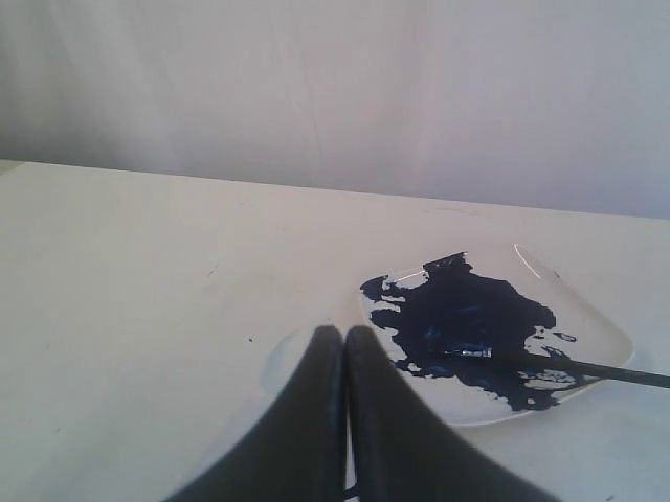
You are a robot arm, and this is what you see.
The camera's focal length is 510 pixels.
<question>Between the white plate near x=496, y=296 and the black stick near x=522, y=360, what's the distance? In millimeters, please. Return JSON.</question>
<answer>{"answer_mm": 102}</answer>
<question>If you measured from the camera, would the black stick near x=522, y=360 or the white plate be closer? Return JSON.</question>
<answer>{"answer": "black stick"}</answer>
